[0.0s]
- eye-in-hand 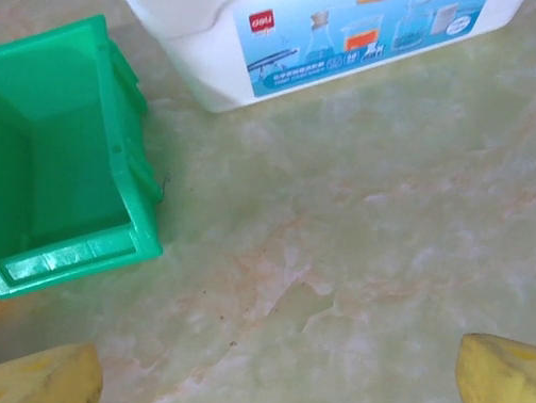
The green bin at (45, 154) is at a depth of 0.360 metres.
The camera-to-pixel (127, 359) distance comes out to 0.288 metres.
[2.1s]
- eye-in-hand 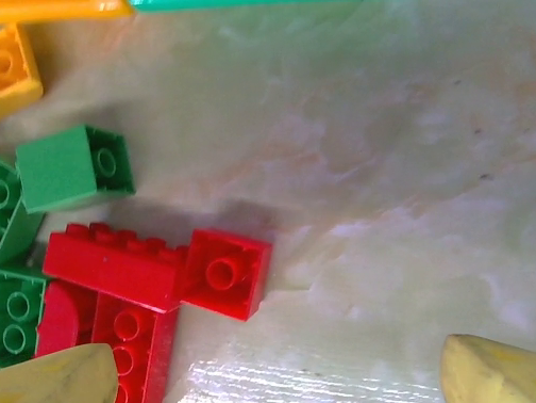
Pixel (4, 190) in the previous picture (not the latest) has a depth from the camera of 0.308 metres.
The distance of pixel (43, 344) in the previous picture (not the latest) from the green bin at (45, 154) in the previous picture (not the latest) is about 0.160 metres.
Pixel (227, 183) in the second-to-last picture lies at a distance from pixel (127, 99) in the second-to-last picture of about 0.102 metres.
